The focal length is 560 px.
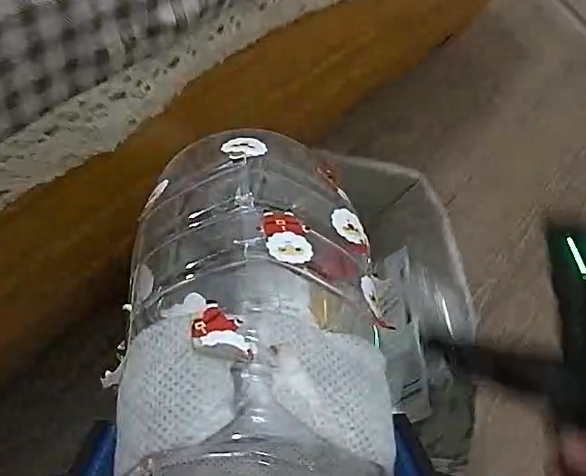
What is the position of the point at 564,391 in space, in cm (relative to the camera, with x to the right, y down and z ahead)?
(13.8, 7.4, 25.1)

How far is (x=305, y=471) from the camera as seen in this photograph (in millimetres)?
97

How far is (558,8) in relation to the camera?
1132mm

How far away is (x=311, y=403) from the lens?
100mm

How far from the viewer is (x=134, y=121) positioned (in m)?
0.218

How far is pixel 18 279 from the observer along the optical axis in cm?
28.9

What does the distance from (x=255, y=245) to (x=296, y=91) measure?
0.330 meters

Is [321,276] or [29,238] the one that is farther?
[29,238]

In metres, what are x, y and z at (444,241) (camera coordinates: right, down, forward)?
(0.140, 0.001, 0.507)

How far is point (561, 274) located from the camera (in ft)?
0.891

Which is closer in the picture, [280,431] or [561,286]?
[280,431]

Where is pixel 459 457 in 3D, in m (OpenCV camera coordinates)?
(0.139, 0.175, 0.419)

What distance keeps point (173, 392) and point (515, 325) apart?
2.305 ft

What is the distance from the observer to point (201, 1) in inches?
7.85

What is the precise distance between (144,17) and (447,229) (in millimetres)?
386

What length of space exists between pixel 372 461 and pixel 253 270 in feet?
0.155

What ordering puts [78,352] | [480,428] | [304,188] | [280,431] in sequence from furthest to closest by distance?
[480,428], [78,352], [304,188], [280,431]

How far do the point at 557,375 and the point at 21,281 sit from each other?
11.74 inches

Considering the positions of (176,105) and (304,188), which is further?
(176,105)

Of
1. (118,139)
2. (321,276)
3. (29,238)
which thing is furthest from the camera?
(29,238)

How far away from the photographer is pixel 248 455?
0.310 feet

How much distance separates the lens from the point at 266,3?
0.782 feet
